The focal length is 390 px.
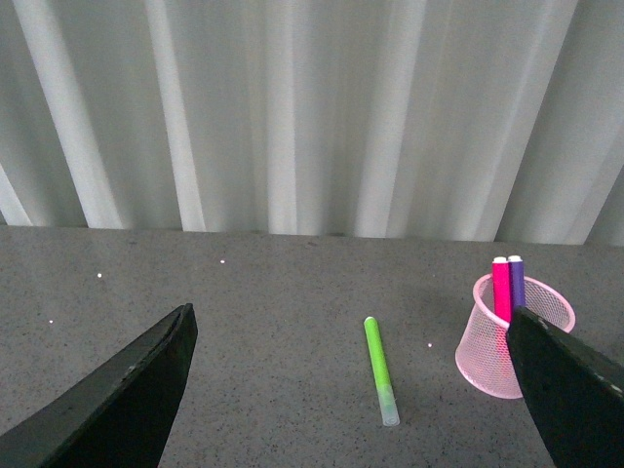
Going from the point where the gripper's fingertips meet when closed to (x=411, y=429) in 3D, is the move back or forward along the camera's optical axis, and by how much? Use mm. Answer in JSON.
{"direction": "forward", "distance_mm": 259}

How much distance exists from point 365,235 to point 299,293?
192 millimetres

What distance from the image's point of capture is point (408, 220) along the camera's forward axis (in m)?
0.660

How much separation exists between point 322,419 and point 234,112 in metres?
0.431

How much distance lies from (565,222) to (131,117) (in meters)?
0.708

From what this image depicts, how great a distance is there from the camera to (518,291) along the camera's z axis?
34.7cm

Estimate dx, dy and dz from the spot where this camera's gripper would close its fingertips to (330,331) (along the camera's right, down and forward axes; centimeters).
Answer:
(1.3, 8.7, 36.2)

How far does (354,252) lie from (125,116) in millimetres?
401

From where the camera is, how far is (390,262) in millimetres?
593

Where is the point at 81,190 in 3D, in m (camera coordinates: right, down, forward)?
(-0.359, -0.077, 0.602)

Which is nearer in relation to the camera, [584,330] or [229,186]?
[584,330]

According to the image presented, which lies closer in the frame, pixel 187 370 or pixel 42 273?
pixel 187 370

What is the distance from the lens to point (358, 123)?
57.5 cm

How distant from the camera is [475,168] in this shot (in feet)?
1.988

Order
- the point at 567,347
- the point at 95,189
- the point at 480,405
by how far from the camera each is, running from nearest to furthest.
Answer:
the point at 567,347, the point at 480,405, the point at 95,189

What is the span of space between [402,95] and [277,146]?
0.186m

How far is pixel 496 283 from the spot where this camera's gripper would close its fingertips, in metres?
0.305

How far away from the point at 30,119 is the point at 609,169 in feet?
2.834

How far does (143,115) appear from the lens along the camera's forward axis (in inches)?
22.69

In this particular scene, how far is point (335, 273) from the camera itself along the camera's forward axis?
56.4 cm

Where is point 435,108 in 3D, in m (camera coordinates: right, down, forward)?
(0.178, -0.189, 0.559)

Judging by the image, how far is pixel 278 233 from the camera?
25.75 inches

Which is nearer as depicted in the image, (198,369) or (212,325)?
(198,369)

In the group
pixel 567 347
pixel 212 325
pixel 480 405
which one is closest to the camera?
pixel 567 347

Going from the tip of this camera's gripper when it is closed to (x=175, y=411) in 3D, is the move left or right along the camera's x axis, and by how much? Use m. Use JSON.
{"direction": "left", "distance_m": 0.040}

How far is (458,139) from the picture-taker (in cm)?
59.9

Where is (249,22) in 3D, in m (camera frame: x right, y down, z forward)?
(-0.082, -0.282, 0.502)
